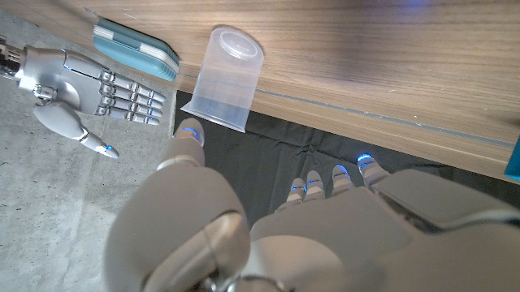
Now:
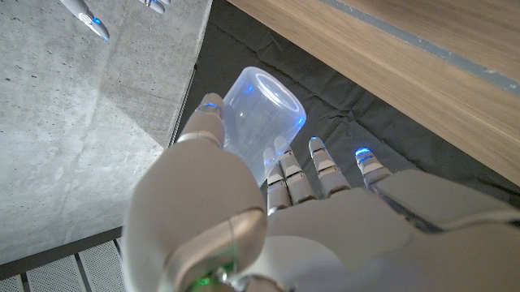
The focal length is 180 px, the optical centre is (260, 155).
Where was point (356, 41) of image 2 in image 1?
[294, 107]
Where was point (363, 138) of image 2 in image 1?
[327, 161]
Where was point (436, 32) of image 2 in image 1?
[332, 101]
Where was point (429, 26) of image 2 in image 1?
[327, 99]
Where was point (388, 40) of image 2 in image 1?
[312, 105]
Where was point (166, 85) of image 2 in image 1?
[147, 172]
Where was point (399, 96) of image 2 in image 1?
[336, 128]
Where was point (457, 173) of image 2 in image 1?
[400, 165]
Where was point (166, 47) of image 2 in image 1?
[142, 141]
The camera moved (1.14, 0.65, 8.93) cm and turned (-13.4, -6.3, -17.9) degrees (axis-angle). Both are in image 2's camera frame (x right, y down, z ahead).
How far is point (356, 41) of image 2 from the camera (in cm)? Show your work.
Match in image 1: (294, 107)
Lens distortion: small, but non-square pixels can throw off triangulation
Estimated depth ≈ 28.5 cm
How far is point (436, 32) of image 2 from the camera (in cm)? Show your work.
Match in image 1: (332, 101)
Lens distortion: small, but non-square pixels can throw off triangulation
Estimated depth ≈ 17.4 cm
